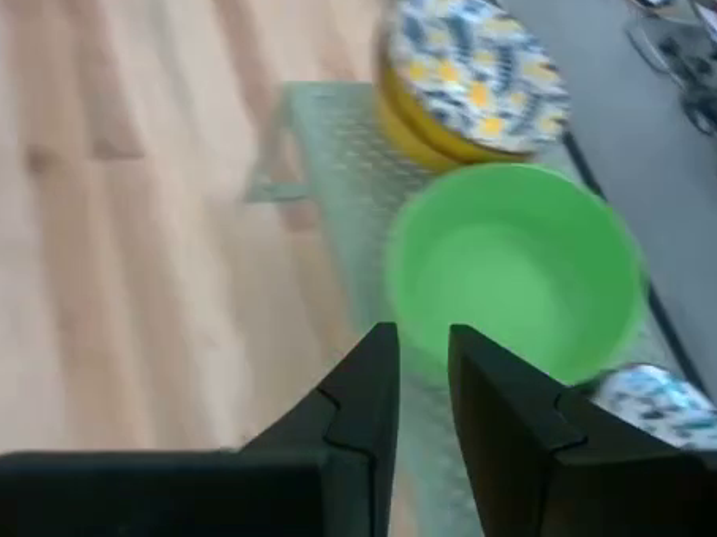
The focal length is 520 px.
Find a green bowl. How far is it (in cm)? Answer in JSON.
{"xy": [515, 262], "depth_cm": 28.8}
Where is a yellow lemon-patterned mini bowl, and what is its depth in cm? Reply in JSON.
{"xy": [472, 87], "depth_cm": 28.7}
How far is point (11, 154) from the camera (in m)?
0.377
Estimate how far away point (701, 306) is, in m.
1.921
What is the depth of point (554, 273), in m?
0.282
